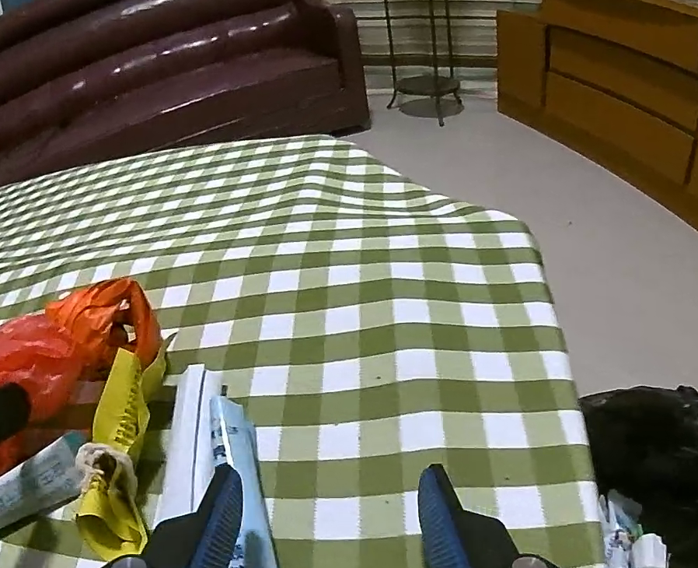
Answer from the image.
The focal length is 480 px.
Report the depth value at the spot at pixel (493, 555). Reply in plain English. The spot at pixel (493, 555) appears at a camera distance of 8 centimeters.
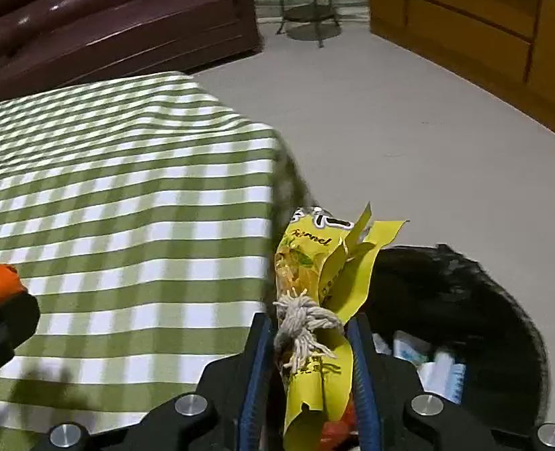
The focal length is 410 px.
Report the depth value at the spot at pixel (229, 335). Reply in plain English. The spot at pixel (229, 335) appears at a camera distance of 18 centimeters.
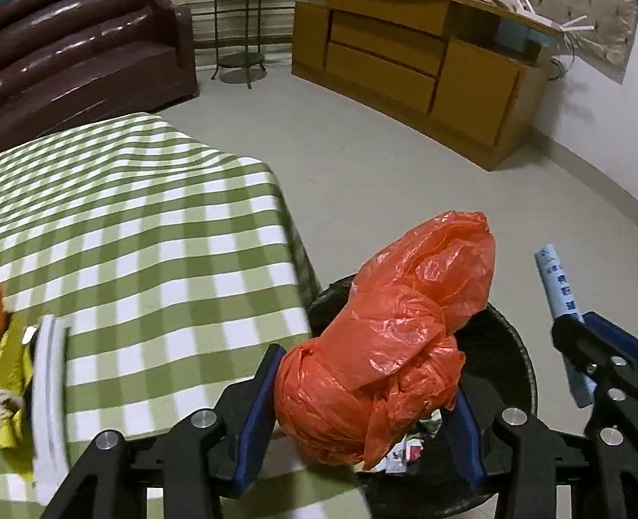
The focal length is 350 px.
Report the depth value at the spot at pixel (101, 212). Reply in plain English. The spot at pixel (101, 212) appears at a camera distance of 21 centimeters.
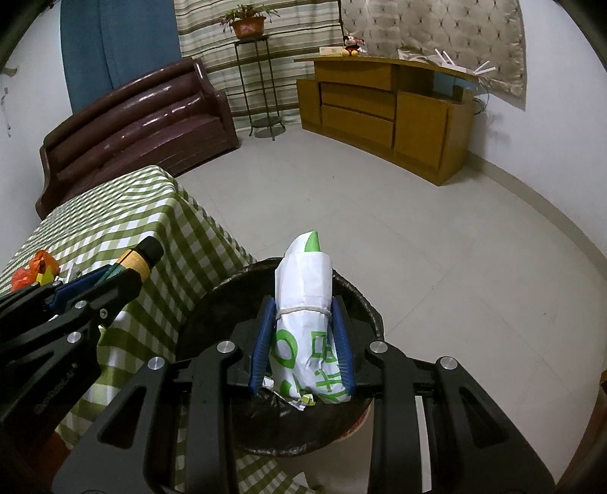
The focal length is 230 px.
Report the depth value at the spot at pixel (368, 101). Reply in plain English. The spot at pixel (368, 101) appears at a camera distance of 117 centimeters.
